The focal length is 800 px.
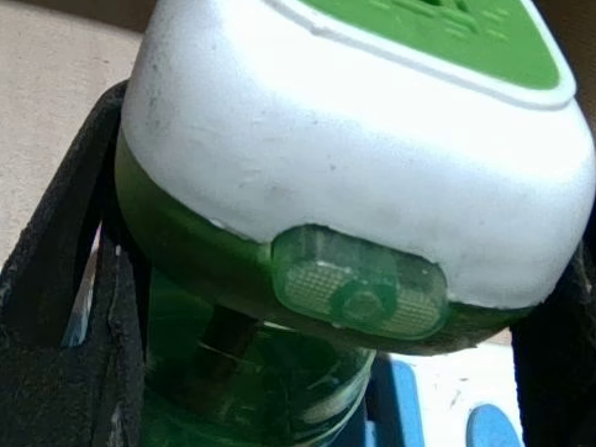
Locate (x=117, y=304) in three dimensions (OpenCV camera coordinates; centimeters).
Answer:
(-1.8, 0.8, 7.8)

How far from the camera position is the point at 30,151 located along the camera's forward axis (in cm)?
19.3

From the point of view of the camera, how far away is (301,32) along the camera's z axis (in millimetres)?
70

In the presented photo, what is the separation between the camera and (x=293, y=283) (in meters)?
0.071

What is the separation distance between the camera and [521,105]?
0.246 feet

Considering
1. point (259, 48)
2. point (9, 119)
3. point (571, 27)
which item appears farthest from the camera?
point (571, 27)

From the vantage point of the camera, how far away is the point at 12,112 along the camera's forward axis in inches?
7.77

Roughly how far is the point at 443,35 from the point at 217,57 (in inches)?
0.90

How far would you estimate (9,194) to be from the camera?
0.185 metres

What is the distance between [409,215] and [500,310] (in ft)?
0.048

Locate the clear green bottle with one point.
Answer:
(230, 399)

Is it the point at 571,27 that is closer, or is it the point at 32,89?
the point at 32,89

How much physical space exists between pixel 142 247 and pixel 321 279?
19 millimetres

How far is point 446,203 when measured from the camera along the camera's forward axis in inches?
2.80

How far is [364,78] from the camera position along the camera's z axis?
70 millimetres

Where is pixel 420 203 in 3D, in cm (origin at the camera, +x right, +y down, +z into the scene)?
(1.0, -0.2, 7.1)

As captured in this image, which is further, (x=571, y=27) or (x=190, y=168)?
(x=571, y=27)
